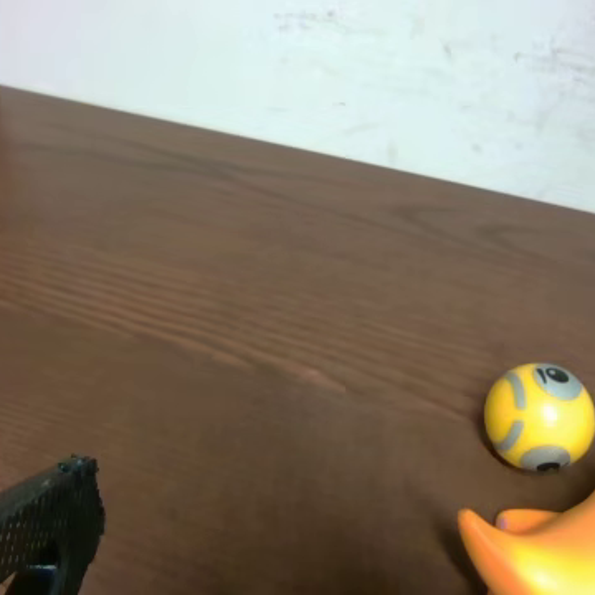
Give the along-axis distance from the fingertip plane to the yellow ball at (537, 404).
0.151 metres
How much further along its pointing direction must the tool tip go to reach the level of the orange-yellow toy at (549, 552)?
0.069 metres
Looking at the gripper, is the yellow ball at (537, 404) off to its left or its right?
right
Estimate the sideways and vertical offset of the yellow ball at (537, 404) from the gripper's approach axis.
0.097 metres right, 0.097 metres down
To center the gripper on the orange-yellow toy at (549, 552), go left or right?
right
